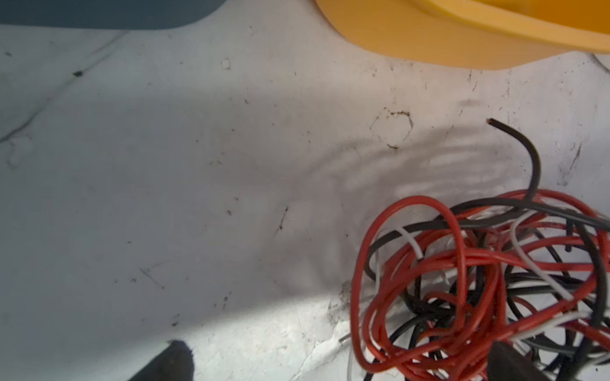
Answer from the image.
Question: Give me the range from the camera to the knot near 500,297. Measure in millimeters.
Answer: 114 mm or so.

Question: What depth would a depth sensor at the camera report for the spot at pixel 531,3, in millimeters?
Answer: It's 158 mm away.

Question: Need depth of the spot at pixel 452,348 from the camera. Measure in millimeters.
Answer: Approximately 115 mm.

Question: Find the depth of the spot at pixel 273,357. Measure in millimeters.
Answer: Approximately 140 mm.

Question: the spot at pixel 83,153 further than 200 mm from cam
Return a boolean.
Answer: false

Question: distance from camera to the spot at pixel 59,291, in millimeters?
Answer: Roughly 122 mm.

